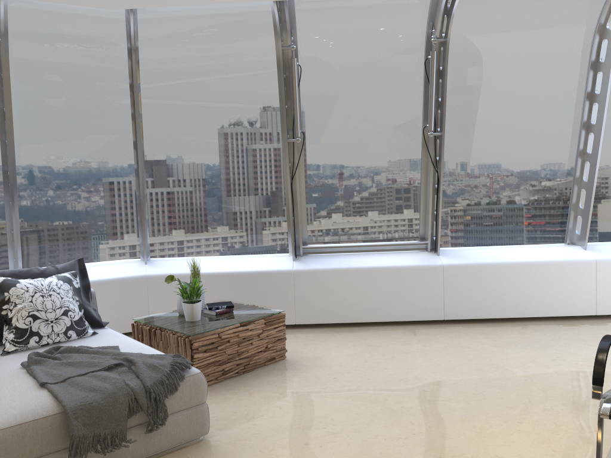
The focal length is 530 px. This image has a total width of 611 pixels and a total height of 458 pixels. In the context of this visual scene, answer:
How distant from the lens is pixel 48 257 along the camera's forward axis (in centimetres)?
553

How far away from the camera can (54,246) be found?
18.1 ft

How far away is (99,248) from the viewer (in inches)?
227

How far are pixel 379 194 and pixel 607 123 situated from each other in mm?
2412

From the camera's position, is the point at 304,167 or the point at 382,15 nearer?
the point at 382,15

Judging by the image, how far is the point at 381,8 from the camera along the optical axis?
4895 millimetres

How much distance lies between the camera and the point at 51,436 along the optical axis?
2540mm

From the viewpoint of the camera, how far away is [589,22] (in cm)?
502

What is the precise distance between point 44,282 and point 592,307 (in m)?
5.08

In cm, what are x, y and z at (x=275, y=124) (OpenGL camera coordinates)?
(-31, 109, -549)

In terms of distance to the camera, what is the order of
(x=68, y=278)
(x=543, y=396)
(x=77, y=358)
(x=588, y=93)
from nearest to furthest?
(x=77, y=358) → (x=543, y=396) → (x=68, y=278) → (x=588, y=93)

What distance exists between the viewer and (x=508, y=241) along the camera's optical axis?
588 centimetres

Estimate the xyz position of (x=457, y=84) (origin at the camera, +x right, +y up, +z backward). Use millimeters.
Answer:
(1524, 1446, -5311)

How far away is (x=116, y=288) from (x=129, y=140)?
1549mm

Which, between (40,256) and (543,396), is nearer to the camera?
(543,396)

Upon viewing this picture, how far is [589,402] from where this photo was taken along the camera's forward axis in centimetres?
343

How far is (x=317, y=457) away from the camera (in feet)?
9.41

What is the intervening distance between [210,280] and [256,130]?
1636mm

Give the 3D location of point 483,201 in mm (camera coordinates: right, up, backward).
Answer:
(1924, 294, -5734)

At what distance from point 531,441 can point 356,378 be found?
140 cm

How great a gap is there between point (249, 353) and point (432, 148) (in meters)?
2.72

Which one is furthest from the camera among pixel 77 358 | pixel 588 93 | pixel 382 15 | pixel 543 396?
pixel 588 93

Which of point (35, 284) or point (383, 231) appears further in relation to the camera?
point (383, 231)
